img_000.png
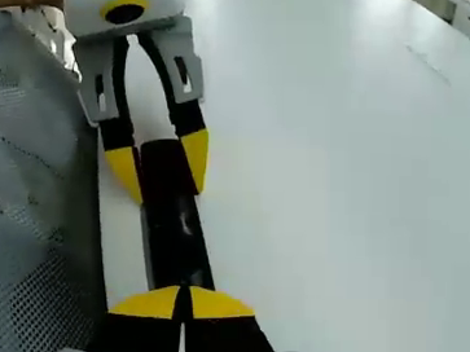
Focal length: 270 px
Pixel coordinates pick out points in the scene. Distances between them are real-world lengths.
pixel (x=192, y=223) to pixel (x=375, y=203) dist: 159 mm
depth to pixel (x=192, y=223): 183 mm
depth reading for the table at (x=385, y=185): 230 mm
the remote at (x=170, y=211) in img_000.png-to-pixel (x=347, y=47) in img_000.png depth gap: 206 mm
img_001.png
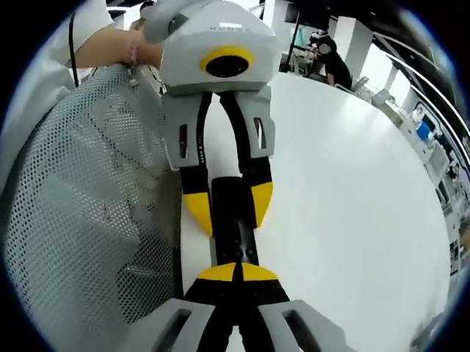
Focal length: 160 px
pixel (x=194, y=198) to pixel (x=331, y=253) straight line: 158 mm
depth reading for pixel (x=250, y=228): 144 mm
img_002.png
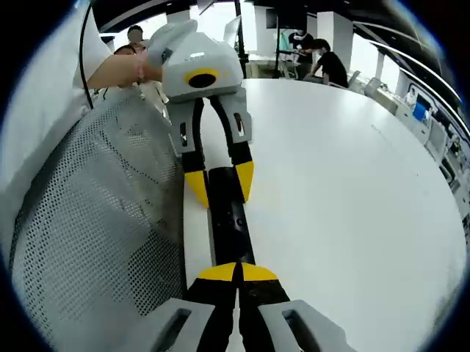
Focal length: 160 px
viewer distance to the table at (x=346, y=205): 174 mm
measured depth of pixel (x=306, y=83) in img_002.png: 579 mm
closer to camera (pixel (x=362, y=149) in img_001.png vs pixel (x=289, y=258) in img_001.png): pixel (x=289, y=258) in img_001.png
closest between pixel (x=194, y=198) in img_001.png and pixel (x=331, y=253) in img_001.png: pixel (x=194, y=198) in img_001.png
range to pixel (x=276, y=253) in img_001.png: 142 mm
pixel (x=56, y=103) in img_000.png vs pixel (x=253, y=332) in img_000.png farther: pixel (x=56, y=103) in img_000.png
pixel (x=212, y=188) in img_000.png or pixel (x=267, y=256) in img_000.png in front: pixel (x=267, y=256) in img_000.png
